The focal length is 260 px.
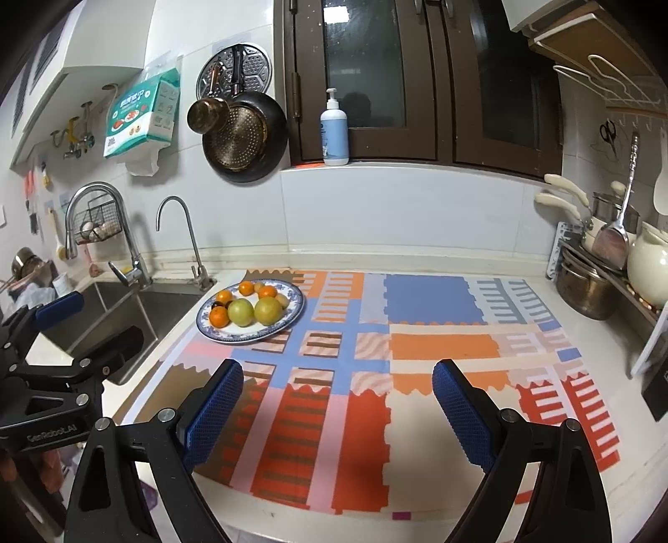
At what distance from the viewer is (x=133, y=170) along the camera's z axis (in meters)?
0.508

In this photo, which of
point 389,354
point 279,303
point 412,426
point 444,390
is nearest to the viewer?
point 444,390

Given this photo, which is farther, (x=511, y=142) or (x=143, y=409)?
(x=511, y=142)

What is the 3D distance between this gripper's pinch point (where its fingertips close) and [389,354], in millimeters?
260

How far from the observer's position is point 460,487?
181 mm

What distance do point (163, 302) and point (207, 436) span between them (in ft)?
2.108

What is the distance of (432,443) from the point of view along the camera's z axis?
236 mm

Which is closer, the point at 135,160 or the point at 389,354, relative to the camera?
the point at 389,354

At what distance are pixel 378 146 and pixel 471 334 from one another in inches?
18.10

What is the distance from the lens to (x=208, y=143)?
1.564 feet

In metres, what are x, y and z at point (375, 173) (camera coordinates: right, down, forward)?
(0.082, -0.248, 0.515)

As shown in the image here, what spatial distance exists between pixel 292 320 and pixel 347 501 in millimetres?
301

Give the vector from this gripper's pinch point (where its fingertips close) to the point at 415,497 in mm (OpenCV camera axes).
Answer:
(75, 170, 53)

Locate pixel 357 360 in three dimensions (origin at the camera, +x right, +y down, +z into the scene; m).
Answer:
(0.028, 0.105, 0.364)

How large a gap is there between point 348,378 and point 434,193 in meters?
0.428

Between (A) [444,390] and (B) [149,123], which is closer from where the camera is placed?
(A) [444,390]

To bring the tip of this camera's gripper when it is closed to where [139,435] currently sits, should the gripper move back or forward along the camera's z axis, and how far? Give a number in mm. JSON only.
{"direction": "back", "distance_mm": 76}

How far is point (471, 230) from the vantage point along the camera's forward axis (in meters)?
0.543

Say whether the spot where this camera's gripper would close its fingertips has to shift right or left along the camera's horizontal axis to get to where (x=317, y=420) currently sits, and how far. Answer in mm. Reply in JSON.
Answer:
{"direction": "left", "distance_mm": 25}

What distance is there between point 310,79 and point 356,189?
0.312 metres

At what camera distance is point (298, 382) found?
330 millimetres

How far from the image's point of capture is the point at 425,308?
18.33 inches

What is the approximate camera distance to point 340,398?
0.305 m

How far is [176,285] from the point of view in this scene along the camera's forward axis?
63.8cm

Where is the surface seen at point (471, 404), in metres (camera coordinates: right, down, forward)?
(0.047, 0.041, 0.075)

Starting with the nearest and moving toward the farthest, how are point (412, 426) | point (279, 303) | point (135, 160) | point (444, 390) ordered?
point (444, 390), point (412, 426), point (279, 303), point (135, 160)

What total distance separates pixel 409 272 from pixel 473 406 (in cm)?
54.2
